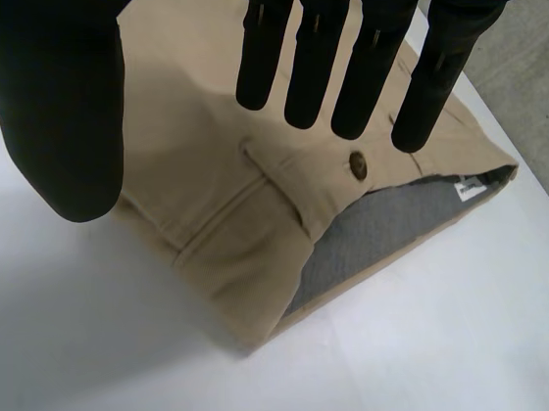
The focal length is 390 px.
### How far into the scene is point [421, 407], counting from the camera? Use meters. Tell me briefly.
Looking through the camera, point [421, 407] is about 0.28 m away.

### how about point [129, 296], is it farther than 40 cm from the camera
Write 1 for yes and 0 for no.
0

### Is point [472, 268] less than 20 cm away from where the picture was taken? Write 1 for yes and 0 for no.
0

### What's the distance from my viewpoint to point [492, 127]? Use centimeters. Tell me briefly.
Point [492, 127] is at a depth of 60 cm.

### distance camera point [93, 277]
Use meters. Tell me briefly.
In camera coordinates, point [93, 277] has a depth of 0.22 m.

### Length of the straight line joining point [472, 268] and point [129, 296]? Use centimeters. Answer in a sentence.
The vector from point [472, 268] to point [129, 296] has a length of 31 cm.

